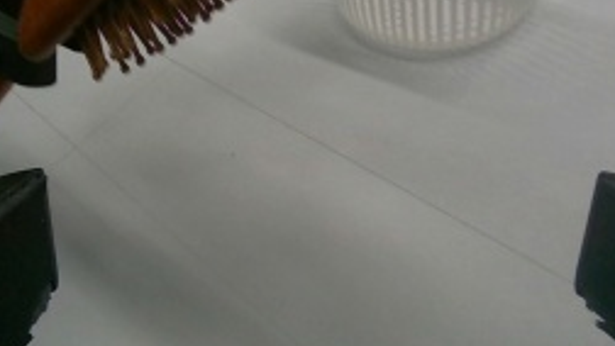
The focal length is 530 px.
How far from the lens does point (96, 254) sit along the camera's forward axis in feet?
0.956

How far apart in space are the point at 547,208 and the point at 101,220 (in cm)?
23.8

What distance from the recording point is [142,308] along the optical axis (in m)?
0.265

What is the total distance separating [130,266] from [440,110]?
0.189 metres

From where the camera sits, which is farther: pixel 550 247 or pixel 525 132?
pixel 525 132

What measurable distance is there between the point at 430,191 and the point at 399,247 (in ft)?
0.113

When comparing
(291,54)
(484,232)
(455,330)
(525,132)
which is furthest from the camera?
(291,54)

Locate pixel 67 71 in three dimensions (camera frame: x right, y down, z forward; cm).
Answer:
(-18.9, -8.0, 40.0)

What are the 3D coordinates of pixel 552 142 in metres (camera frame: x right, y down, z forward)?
(0.119, -0.015, 0.269)

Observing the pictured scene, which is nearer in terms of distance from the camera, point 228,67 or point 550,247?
point 550,247

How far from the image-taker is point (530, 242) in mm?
242

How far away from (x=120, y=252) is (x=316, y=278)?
0.114m

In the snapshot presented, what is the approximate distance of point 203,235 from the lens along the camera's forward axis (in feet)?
0.930

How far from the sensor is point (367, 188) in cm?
27.7

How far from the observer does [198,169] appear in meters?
0.313

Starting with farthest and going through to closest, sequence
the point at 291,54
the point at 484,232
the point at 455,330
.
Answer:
the point at 291,54 > the point at 484,232 > the point at 455,330

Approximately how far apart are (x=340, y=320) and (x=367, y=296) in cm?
1.6

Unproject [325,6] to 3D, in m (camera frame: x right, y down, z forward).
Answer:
(0.012, -0.119, 0.375)

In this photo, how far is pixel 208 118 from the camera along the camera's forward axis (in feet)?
1.102

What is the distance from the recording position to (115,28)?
133mm

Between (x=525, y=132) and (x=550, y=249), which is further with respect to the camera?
(x=525, y=132)

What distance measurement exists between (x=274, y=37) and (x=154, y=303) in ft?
0.648

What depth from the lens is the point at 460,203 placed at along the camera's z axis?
0.260m
